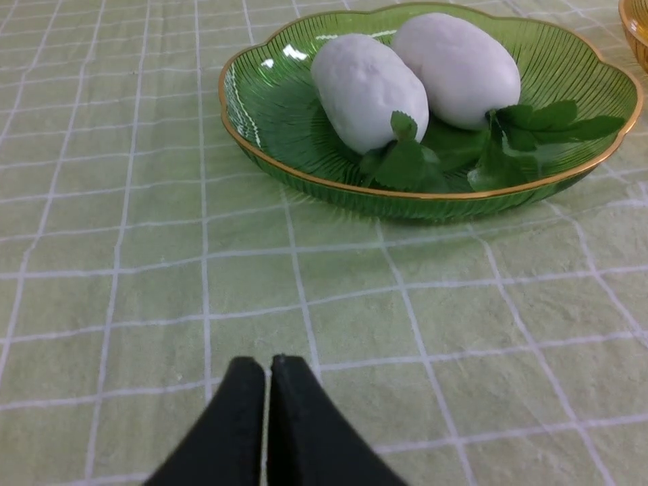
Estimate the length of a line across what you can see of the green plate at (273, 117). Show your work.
Real span ≈ 23.1 cm
Opposite edges: (220, 99), (633, 123)
Apparent span = sqrt((633 - 220)^2 + (123 - 99)^2) = 414 px
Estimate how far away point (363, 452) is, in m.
0.082
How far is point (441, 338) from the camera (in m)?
0.273
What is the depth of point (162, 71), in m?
0.505
